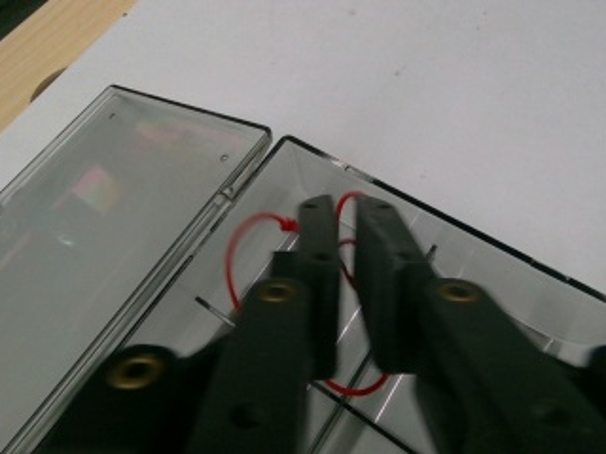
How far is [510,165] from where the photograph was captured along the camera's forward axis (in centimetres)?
17.0

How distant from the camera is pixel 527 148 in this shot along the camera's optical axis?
173 mm

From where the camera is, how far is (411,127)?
184 mm

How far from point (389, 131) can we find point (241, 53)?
0.09 metres

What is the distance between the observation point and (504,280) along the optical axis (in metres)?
0.13

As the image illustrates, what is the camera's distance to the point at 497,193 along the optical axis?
16.6cm

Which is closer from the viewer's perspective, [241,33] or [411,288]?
[411,288]

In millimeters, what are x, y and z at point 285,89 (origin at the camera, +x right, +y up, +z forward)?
(-9, 68, 202)

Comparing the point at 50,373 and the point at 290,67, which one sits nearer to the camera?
the point at 50,373

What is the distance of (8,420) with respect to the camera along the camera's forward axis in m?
0.16

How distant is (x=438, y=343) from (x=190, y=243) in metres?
0.09

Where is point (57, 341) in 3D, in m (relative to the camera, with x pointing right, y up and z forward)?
(-0.098, -0.046, 0.165)

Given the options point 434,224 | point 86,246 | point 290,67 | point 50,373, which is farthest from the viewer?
point 290,67

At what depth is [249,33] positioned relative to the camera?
222 mm

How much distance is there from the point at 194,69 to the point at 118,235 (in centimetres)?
9.6

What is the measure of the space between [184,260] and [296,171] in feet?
0.17

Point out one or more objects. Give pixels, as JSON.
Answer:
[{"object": "thin red wire", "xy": [230, 258]}]

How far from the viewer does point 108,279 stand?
172 millimetres
